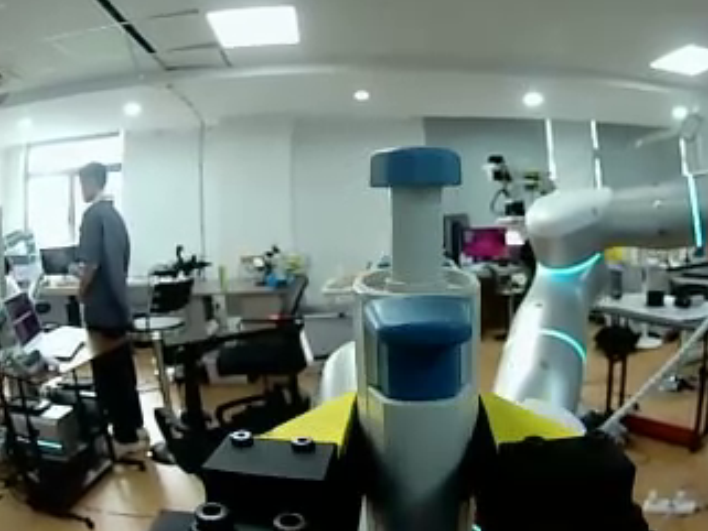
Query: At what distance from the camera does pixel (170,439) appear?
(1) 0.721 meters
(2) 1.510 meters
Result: 2
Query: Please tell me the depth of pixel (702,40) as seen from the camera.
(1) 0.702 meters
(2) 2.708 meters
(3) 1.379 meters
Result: 2
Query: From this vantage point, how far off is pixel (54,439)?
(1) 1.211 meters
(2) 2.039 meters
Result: 2
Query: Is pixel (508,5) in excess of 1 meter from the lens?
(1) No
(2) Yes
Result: 2
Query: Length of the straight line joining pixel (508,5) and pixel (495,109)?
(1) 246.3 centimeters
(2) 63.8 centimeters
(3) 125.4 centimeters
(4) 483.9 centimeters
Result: 1
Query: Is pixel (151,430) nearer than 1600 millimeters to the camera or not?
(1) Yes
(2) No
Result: 2
